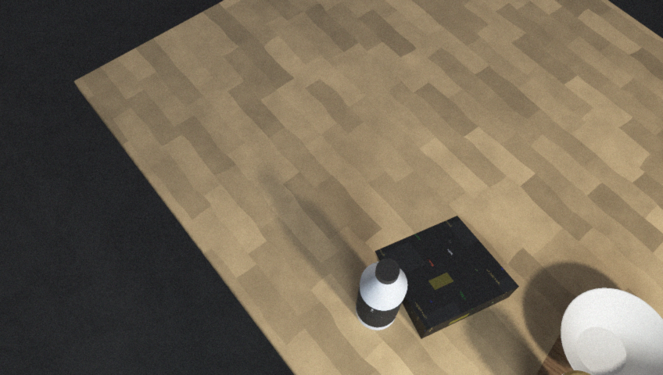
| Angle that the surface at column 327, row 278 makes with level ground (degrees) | 0 |
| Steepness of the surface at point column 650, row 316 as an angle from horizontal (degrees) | 55 |
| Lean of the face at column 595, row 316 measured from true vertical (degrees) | 40 |
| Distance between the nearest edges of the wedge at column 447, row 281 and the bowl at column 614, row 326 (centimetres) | 7 |
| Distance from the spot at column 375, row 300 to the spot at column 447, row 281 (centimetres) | 16 |
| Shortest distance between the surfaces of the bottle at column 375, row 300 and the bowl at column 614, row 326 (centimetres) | 22 |
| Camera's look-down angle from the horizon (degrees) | 62 |
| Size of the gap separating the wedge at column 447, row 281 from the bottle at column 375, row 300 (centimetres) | 1 |
